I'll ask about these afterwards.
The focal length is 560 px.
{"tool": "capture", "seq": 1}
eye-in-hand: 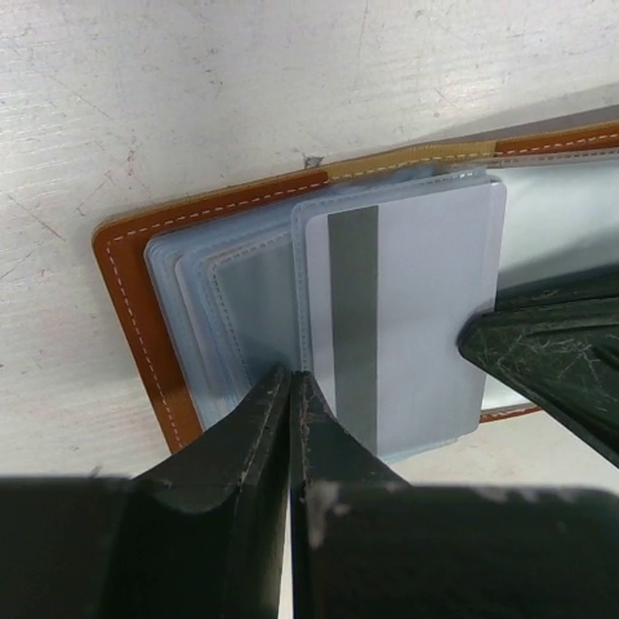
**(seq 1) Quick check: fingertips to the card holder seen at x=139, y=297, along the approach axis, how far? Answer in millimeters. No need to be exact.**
The forward distance from the fingertips along the gripper's pointing direction to the card holder seen at x=139, y=297 is 9 millimetres.

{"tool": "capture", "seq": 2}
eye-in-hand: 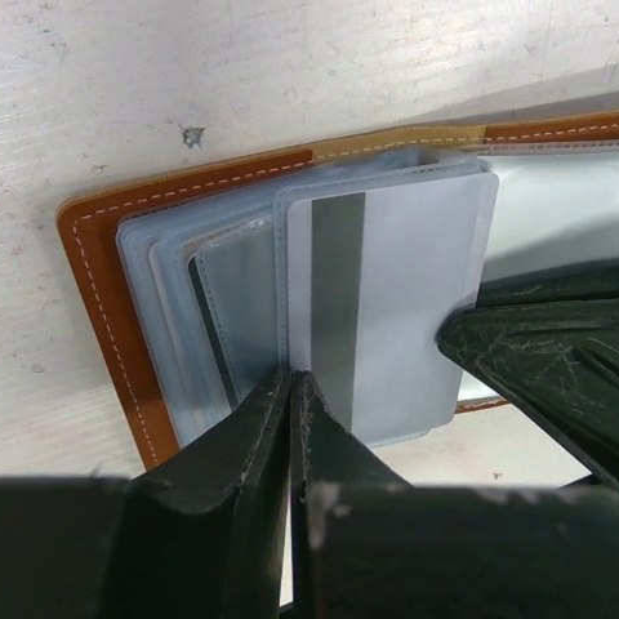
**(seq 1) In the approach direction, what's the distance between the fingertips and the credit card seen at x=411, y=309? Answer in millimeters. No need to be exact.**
The approach depth from the fingertips to the credit card seen at x=411, y=309 is about 16 millimetres.

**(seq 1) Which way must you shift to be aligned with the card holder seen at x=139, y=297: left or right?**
Relative to the end effector, the card holder seen at x=139, y=297 falls on the left.

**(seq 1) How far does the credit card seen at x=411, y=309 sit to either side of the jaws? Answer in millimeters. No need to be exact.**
Taken left-right from the claw, the credit card seen at x=411, y=309 is located 33 millimetres to the right.

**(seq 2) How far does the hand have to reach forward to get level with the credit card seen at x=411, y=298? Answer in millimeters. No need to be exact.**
The forward distance from the fingertips along the gripper's pointing direction to the credit card seen at x=411, y=298 is 17 millimetres.

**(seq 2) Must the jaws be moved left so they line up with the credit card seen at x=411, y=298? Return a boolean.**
False

